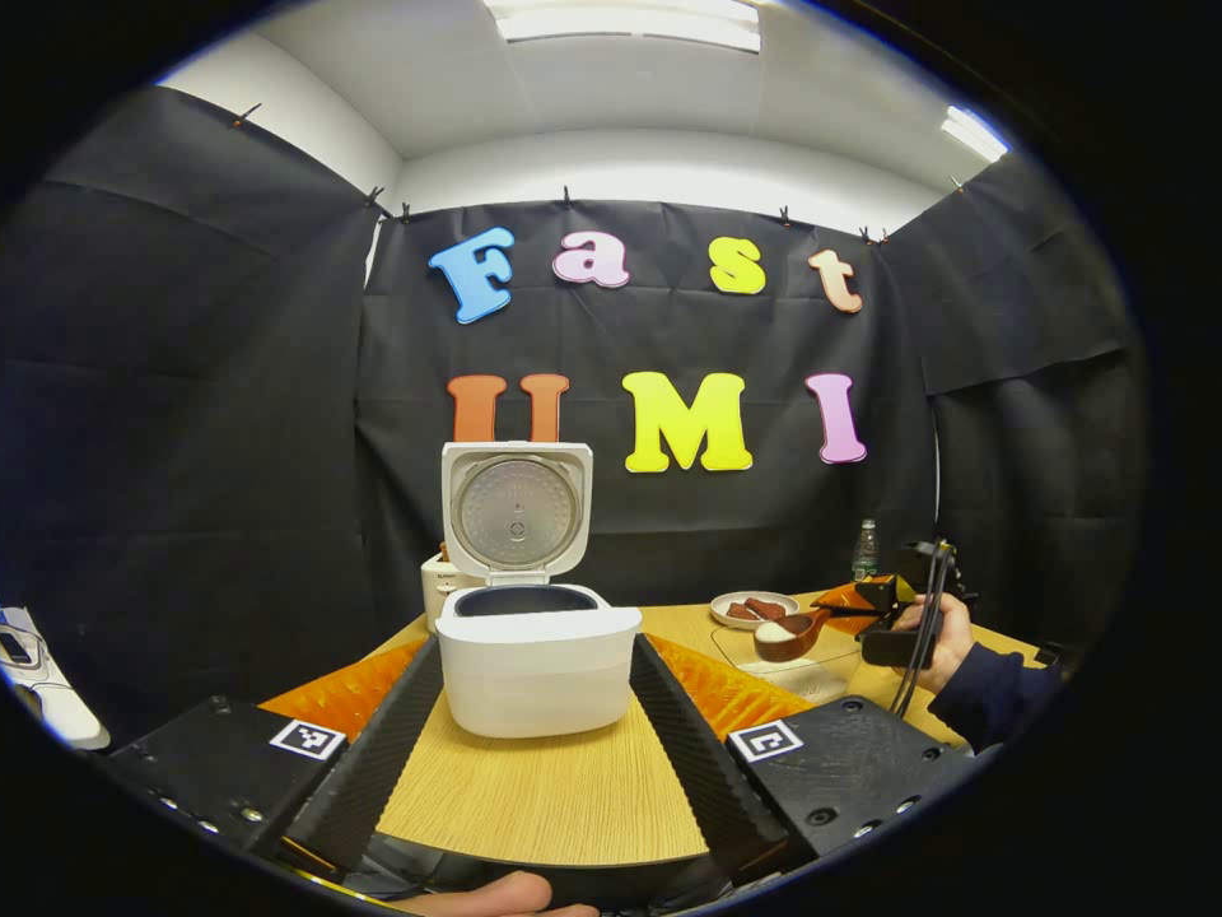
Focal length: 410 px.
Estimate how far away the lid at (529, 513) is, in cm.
63.9
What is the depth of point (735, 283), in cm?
104.4
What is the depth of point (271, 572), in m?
0.72
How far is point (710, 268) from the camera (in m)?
1.05
